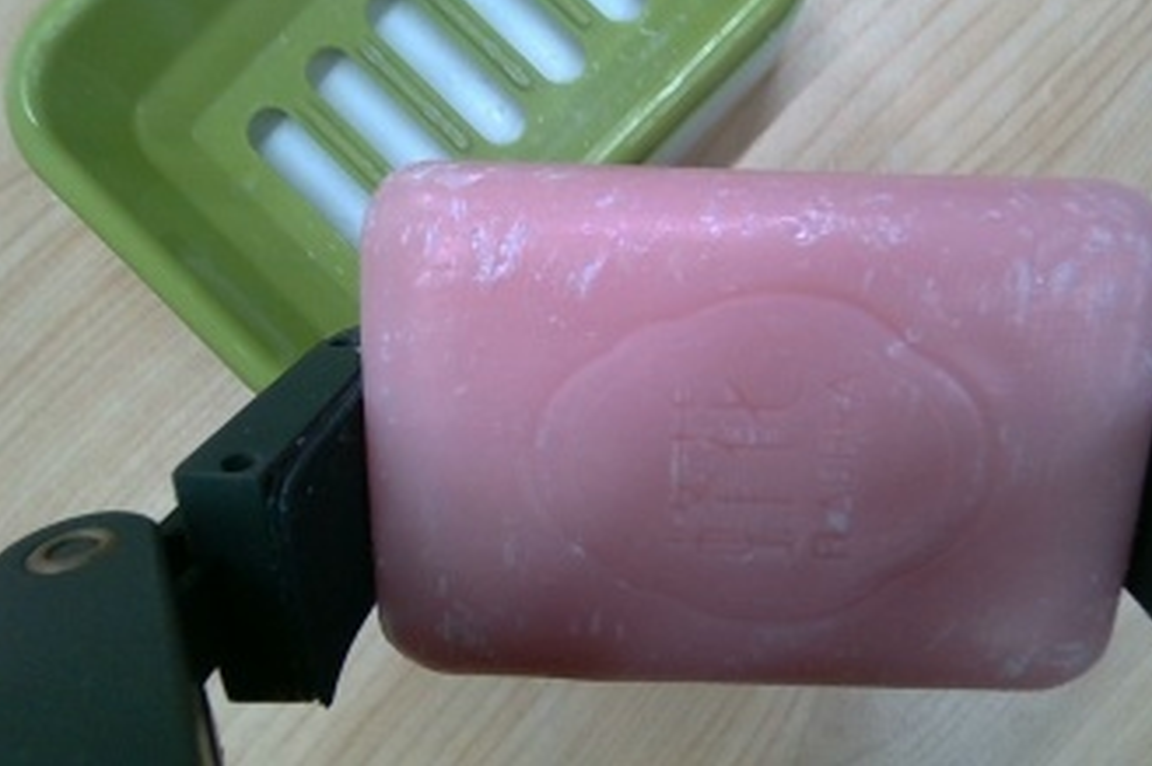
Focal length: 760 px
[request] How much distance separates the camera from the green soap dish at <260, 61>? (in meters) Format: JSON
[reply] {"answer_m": 0.149}
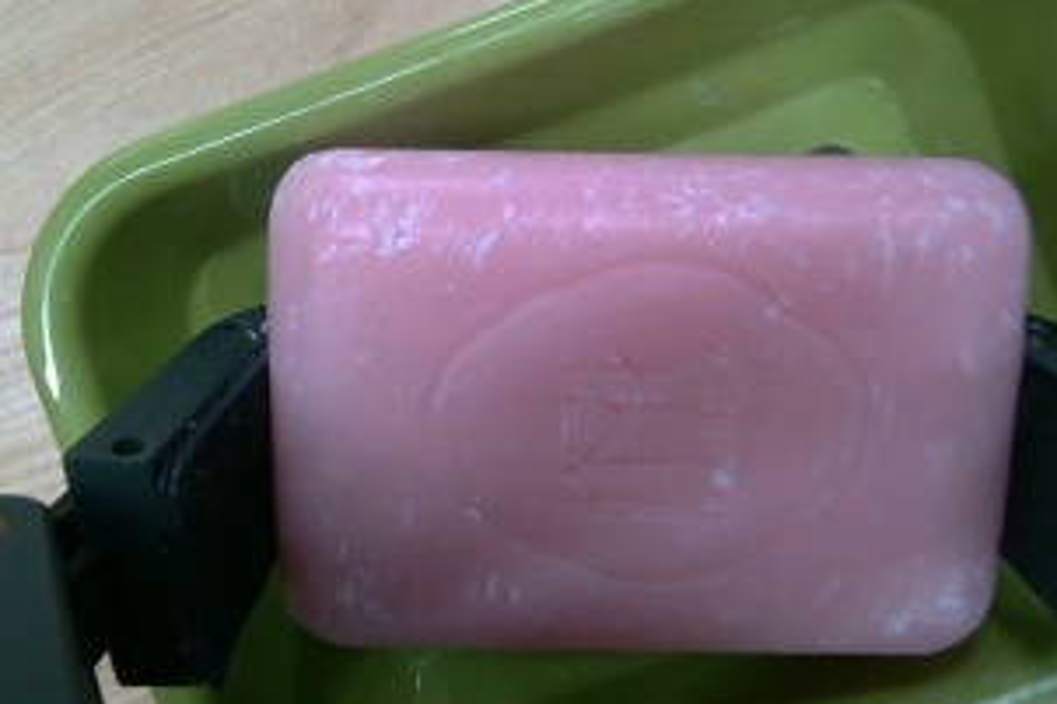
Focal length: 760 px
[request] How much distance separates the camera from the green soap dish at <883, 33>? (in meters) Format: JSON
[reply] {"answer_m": 0.096}
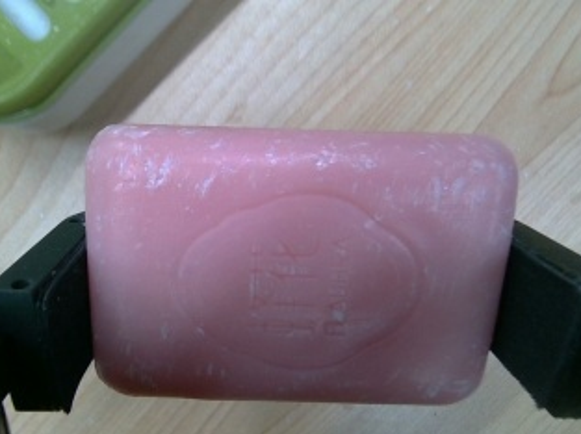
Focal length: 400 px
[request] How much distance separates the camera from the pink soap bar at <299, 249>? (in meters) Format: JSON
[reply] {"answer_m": 0.068}
